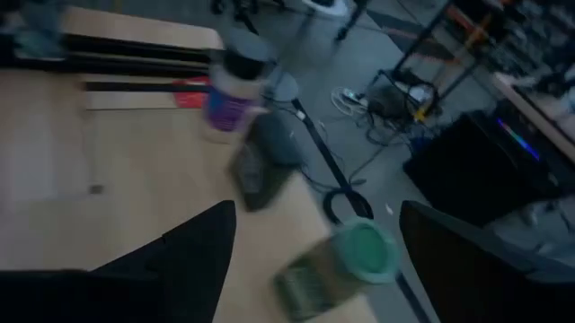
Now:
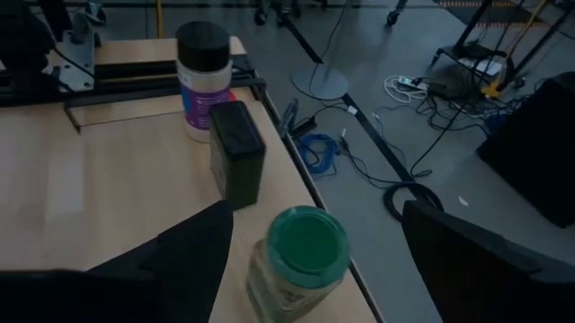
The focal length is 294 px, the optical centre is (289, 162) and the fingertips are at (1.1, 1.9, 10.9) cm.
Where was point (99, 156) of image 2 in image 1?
[111, 145]
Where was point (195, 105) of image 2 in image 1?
[223, 108]
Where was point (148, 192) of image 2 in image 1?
[167, 188]
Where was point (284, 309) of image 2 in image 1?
[332, 302]
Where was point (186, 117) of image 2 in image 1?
[206, 116]
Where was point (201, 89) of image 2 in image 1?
[235, 94]
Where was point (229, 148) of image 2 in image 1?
[278, 158]
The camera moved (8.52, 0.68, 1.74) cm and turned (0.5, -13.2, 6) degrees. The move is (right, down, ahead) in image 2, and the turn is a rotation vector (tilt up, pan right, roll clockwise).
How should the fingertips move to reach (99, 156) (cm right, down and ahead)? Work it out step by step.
In image 1: (111, 145)
Lens distortion: small
Without the rotation = (111, 145) rotated by (-0.5, 13.2, -6) degrees = (193, 163)
Parallax in x = 193 − 99 = 94 px
Pixels from centre = 193 − 289 = -96 px
Depth = (focal length × move right − pixels from centre × move ahead) / parallax = (294 × 8.52 − (-96) × 1.74) / 94 = (2504.88 − (-167.04)) / 94 = 2671.92 / 94 = 28.4 cm
Right of the camera ≈ -18.7 cm
Down from the camera ≈ -0.6 cm
From the fingertips = (right, down, depth) − fingertips = (-18.7, -0.6, 28.4) − (1.1, 1.9, 10.9) = (-19.8, -2.5, 17.5) cm
Between the fingers? no
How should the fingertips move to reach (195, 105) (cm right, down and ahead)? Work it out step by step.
In image 1: (223, 108)
Lens distortion: small
Without the rotation = (223, 108) rotated by (-0.5, 13.2, -6) degrees = (287, 116)
Parallax in x = 287 − 195 = 92 px
Pixels from centre = 287 − 289 = -2 px
Depth = (focal length × move right − pixels from centre × move ahead) / parallax = (294 × 8.52 − (-2) × 1.74) / 92 = (2504.88 − (-3.48)) / 92 = 2508.36 / 92 = 27.3 cm
Right of the camera = (x − centre x) × depth / focal length = (195 − 289) × 27.3 / 294 = -8.7 cm
Down from the camera = (y − centre y) × depth / focal length = (105 − 162) × 27.3 / 294 = -5.3 cm
From the fingertips = (right, down, depth) − fingertips = (-8.7, -5.3, 27.3) − (1.1, 1.9, 10.9) = (-9.8, -7.2, 16.4) cm
Between the fingers? no
